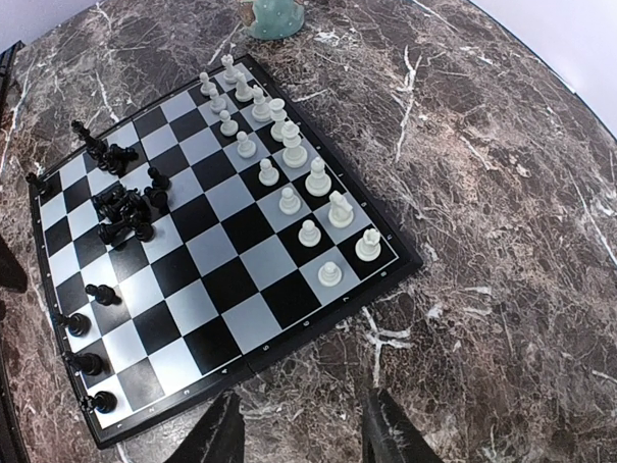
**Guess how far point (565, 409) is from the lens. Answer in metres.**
Around 0.20 metres.

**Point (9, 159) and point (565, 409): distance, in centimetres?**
Around 65 centimetres.

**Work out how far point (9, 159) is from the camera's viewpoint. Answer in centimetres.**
Around 33 centimetres.

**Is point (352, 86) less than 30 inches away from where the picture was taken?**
Yes.

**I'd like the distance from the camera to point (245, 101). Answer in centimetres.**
Around 31 centimetres.

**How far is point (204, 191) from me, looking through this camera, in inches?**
Around 11 inches.

